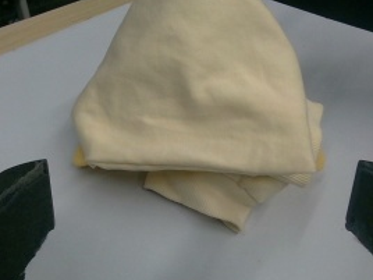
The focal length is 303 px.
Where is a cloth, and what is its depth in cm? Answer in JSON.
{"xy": [205, 100], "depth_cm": 19.2}
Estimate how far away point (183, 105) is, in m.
0.196
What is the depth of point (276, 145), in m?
0.180
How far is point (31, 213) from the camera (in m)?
0.074
